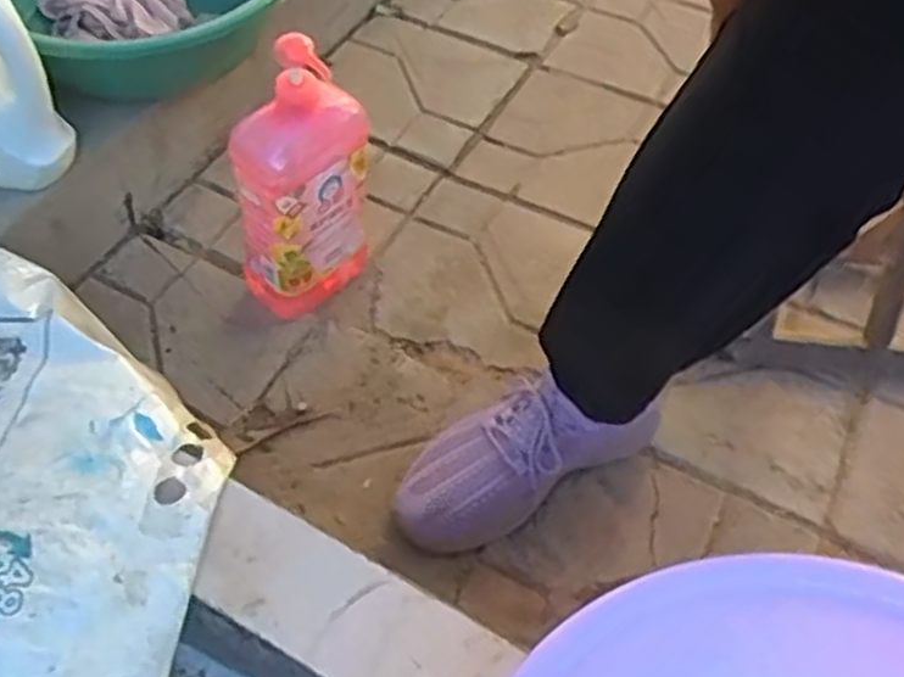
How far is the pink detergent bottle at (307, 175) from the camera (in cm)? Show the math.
Opposite edges: (294, 32), (294, 318)
True span ≈ 25.6 cm
Span in pixels = 318 − 32 = 286 px
Focal length ≈ 900 px
Depth = focal length × true span ÷ span in pixels = 900 × 25.6 ÷ 286 = 80.6 cm
